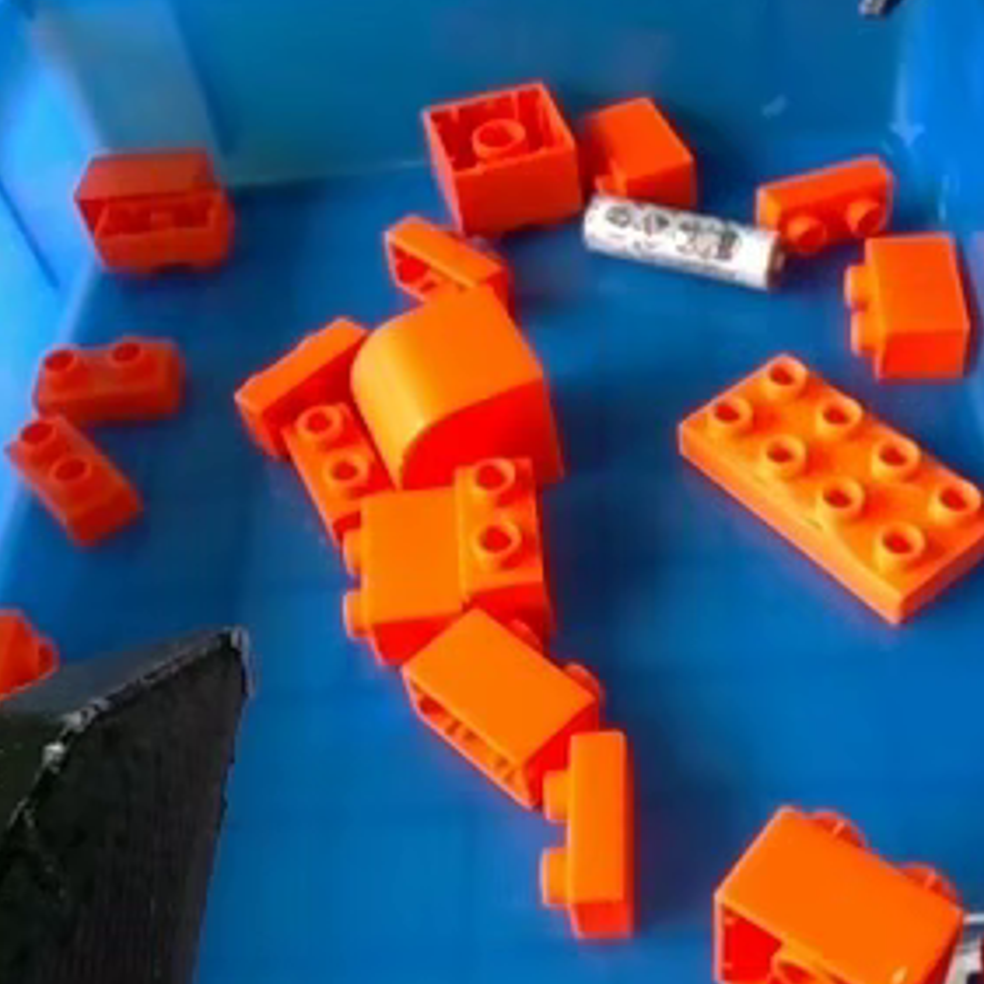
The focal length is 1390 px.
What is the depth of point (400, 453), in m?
0.258
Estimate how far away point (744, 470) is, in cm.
26.6
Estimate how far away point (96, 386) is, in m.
0.294
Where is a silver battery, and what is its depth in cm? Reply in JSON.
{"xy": [663, 236], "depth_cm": 30.9}
